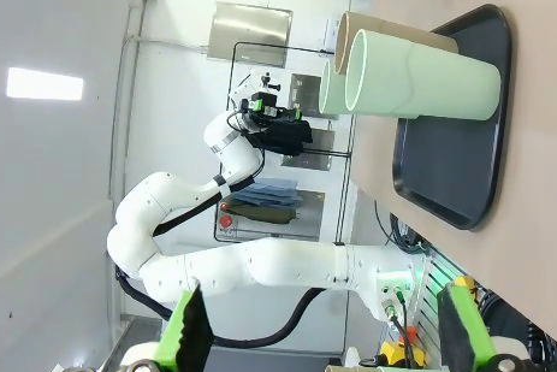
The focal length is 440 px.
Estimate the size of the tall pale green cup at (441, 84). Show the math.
Real size ≈ 17.2 cm
Edge pixels: (348, 69), (500, 94)
Apparent size = √((500 - 348)² + (94 - 69)²) = 154 px
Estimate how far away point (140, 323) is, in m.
4.31
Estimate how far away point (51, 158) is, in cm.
261.4
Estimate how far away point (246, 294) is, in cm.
428.4
